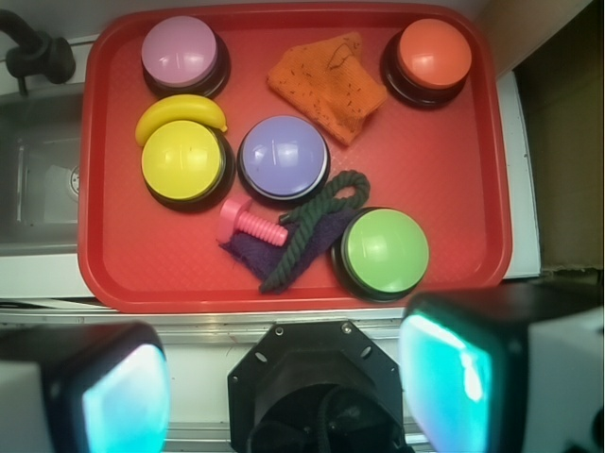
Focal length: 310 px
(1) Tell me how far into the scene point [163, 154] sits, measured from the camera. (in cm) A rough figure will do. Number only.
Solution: 27
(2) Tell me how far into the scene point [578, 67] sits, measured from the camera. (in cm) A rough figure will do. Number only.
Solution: 26
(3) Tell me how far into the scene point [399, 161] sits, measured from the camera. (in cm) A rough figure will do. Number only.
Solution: 30
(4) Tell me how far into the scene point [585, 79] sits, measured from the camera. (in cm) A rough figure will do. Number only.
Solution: 26
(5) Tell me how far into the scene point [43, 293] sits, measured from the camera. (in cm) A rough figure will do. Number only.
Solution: 29
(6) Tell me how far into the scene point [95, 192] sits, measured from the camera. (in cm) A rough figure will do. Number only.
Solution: 29
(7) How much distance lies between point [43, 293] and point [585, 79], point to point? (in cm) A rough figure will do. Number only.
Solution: 56
